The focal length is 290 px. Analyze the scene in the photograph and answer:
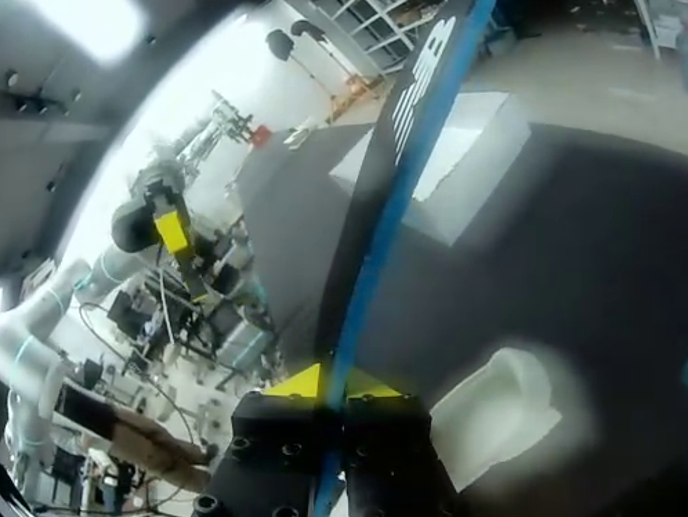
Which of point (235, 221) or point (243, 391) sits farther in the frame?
point (235, 221)

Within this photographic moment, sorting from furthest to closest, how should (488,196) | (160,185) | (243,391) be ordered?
(243,391), (488,196), (160,185)

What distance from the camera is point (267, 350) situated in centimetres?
198.6

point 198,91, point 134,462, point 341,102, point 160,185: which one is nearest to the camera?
point 160,185

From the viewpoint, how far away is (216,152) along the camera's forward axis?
12.448ft

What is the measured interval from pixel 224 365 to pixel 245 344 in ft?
0.830

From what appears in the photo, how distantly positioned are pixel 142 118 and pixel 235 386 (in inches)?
153.26

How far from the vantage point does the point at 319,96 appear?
4250 mm

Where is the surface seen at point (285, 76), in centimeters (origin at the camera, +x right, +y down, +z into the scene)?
(-90.5, -285.7, 388.3)

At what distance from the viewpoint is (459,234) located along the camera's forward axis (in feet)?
1.439

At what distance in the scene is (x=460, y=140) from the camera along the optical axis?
41.3 centimetres

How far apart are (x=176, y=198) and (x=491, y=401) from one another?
16.12 inches

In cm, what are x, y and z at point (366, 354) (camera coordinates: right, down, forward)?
(3.6, 14.8, 43.4)

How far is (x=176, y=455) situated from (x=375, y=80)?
5.682 m

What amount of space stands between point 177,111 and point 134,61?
47.12 inches

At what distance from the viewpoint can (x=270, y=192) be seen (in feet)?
4.833

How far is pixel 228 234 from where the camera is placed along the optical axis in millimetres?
3484

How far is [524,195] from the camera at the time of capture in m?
0.384

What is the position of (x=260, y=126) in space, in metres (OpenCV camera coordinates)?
(-1.106, -1.761, 3.500)

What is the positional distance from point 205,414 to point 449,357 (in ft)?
8.383

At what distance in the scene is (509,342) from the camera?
290mm

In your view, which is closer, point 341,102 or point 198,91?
point 198,91

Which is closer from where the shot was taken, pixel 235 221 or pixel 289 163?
pixel 289 163
